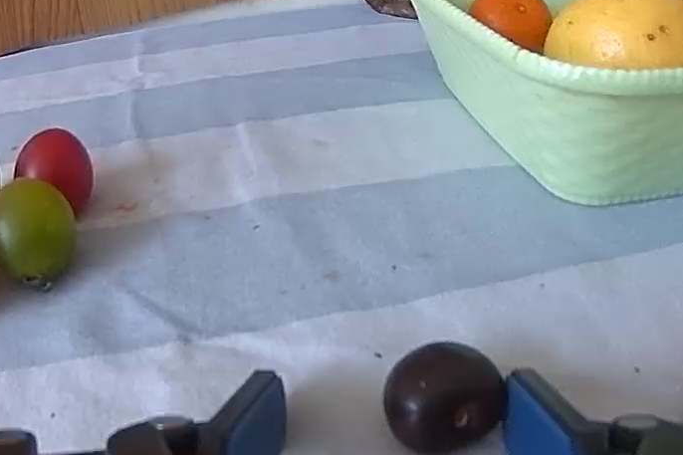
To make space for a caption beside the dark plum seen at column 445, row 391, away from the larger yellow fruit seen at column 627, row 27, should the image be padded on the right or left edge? left
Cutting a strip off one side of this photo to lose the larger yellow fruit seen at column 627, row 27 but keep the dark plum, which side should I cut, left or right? right
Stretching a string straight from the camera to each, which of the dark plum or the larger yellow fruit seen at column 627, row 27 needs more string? the larger yellow fruit
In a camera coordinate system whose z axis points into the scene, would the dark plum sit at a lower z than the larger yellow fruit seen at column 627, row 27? yes
